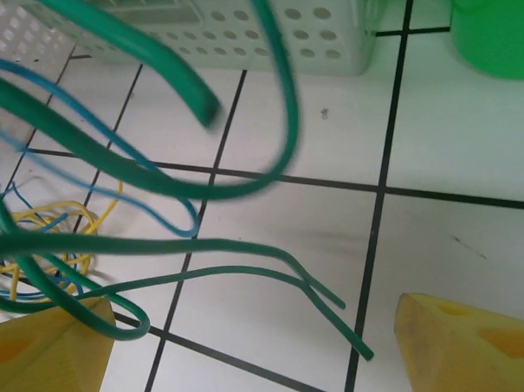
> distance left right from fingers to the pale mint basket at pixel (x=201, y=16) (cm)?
3 cm to the left, more or less.
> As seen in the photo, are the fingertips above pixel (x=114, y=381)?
Yes.
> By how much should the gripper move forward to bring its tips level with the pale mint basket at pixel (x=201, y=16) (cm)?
14 cm along the approach axis.
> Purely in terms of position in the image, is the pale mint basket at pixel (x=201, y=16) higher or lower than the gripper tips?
In the image, the pale mint basket at pixel (x=201, y=16) appears higher than the gripper tips.
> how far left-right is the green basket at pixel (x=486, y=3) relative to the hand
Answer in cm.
Just about 9 cm to the right.
